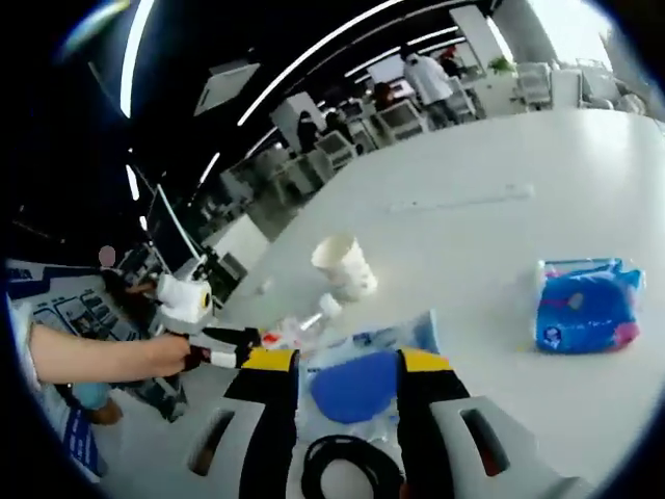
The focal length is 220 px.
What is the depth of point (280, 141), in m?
4.268
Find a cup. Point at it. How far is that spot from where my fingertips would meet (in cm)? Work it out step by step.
Where the fingertips would meet: at (362, 343), depth ≈ 12.8 cm
Cup: at (358, 285), depth ≈ 29.7 cm
Ahead = object depth - fingertip depth = 29.7 - 12.8 = 16.9 cm
Right of the fingertips ≈ 0.9 cm
Down from the fingertips ≈ -1.2 cm
Total distance = √(ahead² + right² + down²) = √(16.9² + 0.9² + (-1.2)²) = 17.0 cm
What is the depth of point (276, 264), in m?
0.588
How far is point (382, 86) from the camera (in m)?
1.963
